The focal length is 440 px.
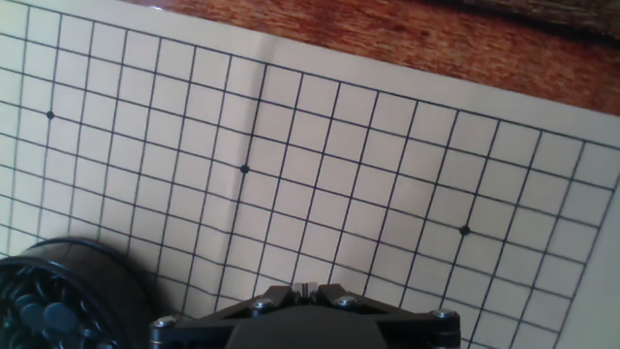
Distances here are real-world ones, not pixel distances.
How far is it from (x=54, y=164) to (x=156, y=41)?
0.114 meters

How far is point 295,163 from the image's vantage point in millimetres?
275

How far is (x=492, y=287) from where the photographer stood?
267 mm

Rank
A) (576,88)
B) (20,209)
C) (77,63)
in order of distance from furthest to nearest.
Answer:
(20,209)
(77,63)
(576,88)

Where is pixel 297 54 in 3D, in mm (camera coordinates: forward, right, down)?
(264, -9, -70)

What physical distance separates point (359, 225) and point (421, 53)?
0.359 ft

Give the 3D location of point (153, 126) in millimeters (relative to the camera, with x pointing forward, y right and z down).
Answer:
(287, -104, -29)

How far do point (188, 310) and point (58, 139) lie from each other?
0.147 metres

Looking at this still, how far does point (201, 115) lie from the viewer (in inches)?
11.04

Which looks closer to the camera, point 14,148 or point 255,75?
point 255,75

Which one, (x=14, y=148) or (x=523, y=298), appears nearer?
(x=523, y=298)

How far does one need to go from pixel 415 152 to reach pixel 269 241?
0.359ft

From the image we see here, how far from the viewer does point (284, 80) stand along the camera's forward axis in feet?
0.880

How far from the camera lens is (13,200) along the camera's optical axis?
315 millimetres

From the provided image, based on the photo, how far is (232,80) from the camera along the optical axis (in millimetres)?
273

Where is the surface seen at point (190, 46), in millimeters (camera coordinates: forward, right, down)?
(274, -77, -78)

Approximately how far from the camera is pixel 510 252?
0.859 ft

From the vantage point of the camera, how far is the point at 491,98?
0.250m

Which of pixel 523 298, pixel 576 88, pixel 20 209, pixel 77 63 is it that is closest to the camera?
pixel 576 88

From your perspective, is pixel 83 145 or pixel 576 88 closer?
pixel 576 88

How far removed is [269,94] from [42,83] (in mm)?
158

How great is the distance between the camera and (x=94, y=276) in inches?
10.41

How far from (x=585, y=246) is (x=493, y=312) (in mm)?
65
